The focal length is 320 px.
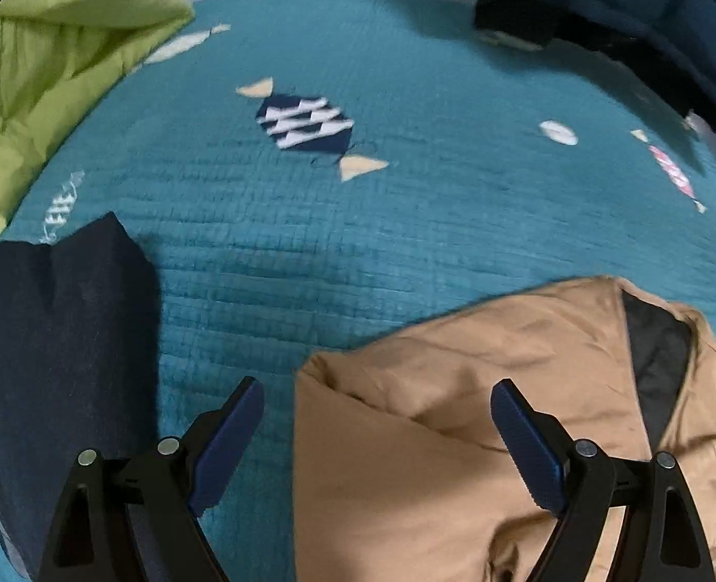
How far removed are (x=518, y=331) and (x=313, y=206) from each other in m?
0.143

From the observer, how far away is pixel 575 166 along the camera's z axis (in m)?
0.236

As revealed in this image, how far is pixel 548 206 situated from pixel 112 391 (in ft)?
1.000

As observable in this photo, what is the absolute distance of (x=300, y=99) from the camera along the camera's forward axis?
24.4 cm

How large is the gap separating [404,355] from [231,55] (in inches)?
15.08

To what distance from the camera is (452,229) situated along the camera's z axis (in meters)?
0.198

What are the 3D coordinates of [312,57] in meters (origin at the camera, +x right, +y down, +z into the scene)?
(-0.053, -0.253, 0.278)

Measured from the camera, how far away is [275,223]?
0.194m

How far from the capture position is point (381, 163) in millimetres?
216

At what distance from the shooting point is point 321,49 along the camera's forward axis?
0.286m

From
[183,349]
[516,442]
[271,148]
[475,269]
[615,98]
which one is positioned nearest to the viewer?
[516,442]

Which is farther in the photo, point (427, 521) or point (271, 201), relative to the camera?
point (271, 201)

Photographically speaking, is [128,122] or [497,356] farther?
[128,122]

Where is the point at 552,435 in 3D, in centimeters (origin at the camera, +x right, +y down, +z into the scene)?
(5.4, 4.1, 7.0)

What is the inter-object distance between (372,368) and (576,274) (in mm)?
166

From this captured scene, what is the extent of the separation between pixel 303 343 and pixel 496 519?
0.132m

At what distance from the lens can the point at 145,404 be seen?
137mm

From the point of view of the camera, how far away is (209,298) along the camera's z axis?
0.568 feet

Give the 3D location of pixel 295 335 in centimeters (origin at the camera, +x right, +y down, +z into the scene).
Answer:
(-3.4, 2.4, 16.8)

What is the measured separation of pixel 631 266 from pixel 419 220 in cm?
19.4

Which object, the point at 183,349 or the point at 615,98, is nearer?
the point at 183,349

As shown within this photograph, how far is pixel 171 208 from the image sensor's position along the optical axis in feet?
0.643

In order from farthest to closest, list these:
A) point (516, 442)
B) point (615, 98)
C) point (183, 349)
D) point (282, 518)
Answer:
point (615, 98)
point (183, 349)
point (282, 518)
point (516, 442)
